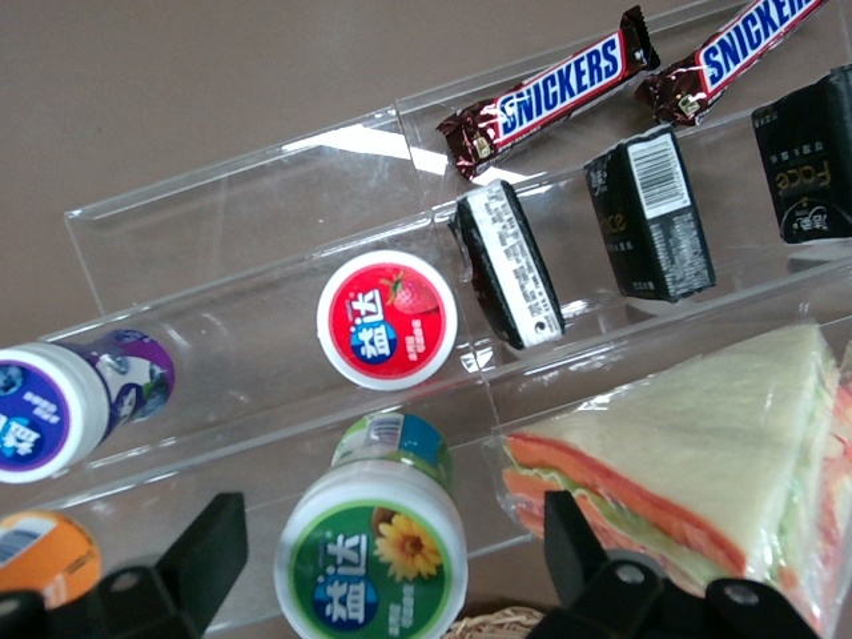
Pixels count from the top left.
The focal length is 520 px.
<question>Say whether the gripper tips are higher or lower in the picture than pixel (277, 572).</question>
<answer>In the picture, the gripper tips appear higher than pixel (277, 572).</answer>
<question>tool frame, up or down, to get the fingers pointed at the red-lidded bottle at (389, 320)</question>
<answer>It's up in the gripper's frame.</answer>
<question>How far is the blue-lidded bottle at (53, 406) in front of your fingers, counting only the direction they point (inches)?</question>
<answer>1.8 in from the fingertips.</answer>
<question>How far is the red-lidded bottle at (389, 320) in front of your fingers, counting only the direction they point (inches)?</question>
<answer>2.0 in from the fingertips.</answer>
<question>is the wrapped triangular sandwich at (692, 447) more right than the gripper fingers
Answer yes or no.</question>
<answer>Yes.</answer>
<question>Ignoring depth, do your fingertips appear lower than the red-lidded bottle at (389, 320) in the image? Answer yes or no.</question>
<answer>Yes.</answer>
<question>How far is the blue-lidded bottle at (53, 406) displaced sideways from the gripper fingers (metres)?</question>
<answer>Roughly 0.140 m to the left.</answer>
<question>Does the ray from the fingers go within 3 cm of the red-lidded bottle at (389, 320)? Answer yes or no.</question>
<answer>No.</answer>
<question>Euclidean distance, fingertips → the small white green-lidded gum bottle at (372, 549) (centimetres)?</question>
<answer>roughly 1.8 cm</answer>
